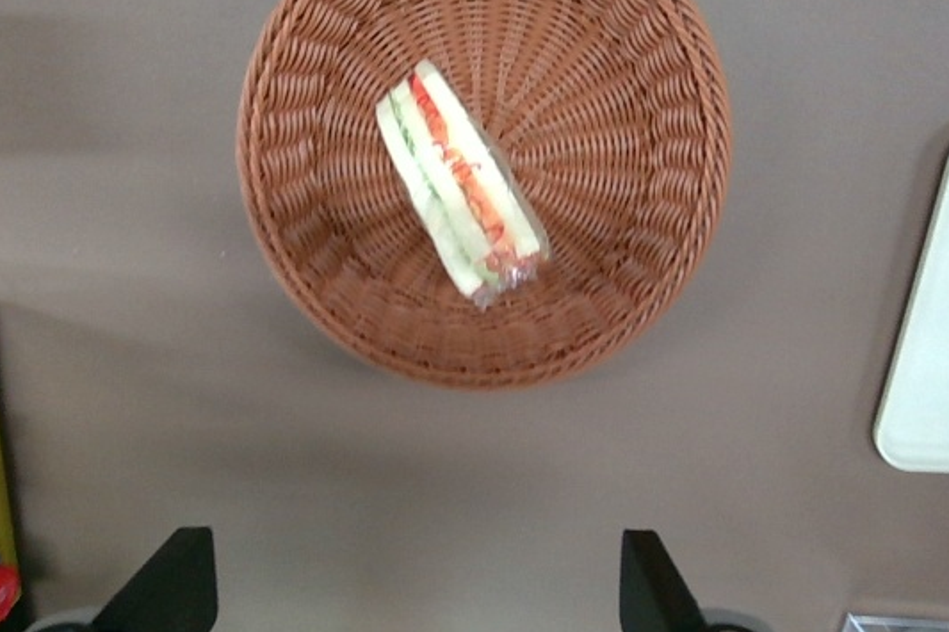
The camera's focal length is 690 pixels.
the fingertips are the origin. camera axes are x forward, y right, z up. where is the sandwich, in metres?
0.211, 0.005, 0.126
